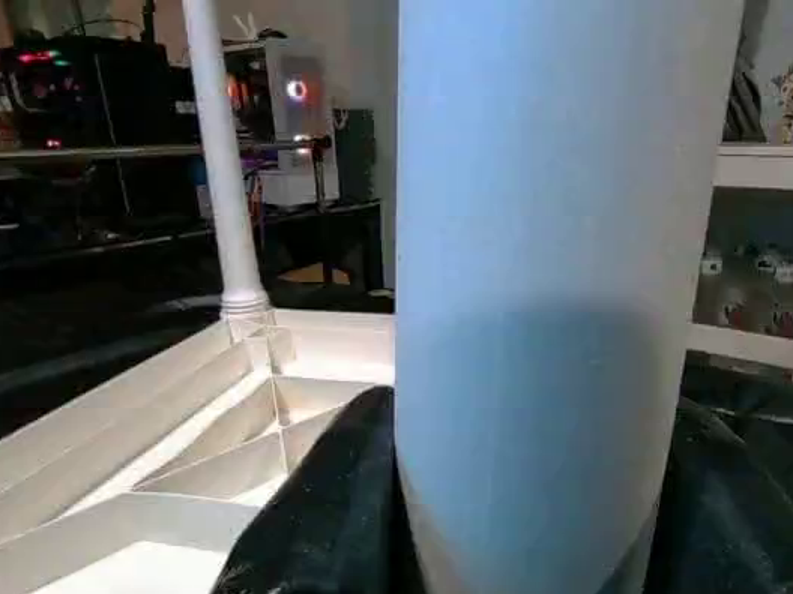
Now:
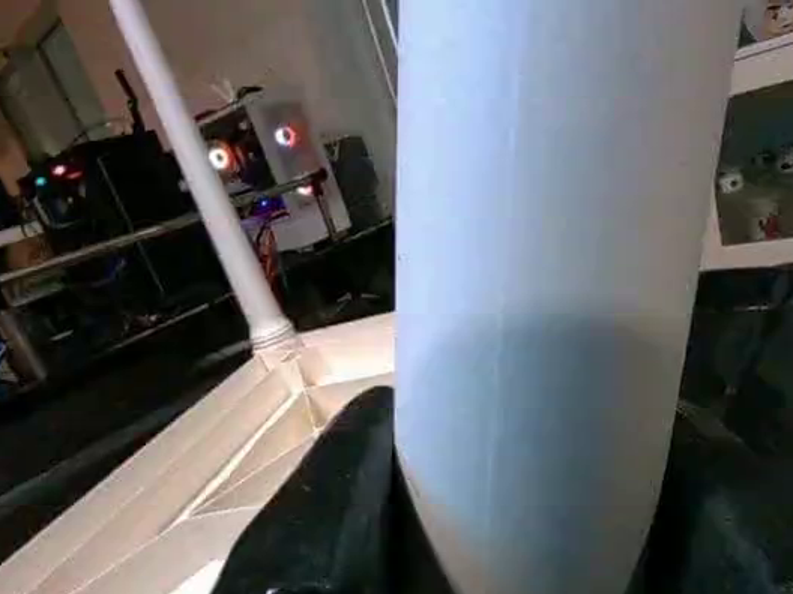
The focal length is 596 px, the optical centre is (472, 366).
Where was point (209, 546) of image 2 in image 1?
[139, 526]
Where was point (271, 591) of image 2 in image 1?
on the gripper
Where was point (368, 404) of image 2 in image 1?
on the gripper
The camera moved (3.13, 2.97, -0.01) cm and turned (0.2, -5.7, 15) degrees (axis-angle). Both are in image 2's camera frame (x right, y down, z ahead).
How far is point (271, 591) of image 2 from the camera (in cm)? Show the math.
Same point in image 1: it moves with the camera, so can't triangulate
Depth by eye ≈ 5.8 cm
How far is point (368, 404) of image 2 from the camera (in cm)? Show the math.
Same point in image 1: it moves with the camera, so can't triangulate
Depth by eye ≈ 9.4 cm
